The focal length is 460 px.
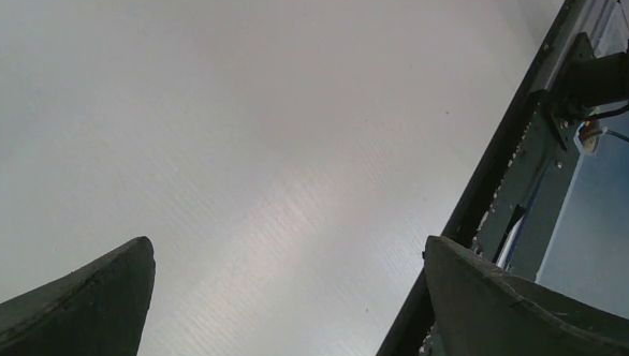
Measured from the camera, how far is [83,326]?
0.095 meters

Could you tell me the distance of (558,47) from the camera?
63.7 cm

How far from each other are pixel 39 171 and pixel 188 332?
12.0 cm

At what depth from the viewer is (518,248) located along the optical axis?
0.514 m

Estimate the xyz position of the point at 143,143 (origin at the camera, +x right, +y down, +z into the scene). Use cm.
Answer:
(-9.8, -2.0, 26.0)

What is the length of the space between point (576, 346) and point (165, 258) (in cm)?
22.9

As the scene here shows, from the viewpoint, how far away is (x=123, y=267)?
0.390 feet

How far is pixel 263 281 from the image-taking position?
301 millimetres

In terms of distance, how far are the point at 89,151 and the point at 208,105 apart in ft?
0.259

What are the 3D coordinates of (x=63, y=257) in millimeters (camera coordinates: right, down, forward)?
(-127, 40, 226)

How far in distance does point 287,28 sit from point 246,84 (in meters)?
0.060

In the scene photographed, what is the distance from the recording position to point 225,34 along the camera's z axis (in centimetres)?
30.4

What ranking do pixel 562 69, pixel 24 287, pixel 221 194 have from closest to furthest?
pixel 24 287 < pixel 221 194 < pixel 562 69

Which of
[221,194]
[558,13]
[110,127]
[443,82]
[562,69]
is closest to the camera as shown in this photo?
[110,127]

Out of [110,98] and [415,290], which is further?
[415,290]

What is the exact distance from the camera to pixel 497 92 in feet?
1.736

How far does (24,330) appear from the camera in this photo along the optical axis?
7.5 cm

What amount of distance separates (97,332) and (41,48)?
18.7 cm

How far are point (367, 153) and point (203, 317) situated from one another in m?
0.185

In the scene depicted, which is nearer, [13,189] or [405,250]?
[13,189]

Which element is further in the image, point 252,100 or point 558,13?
point 558,13

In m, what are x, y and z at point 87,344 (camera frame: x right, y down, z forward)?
(-0.050, 0.037, 0.098)

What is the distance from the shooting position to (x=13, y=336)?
0.072 metres
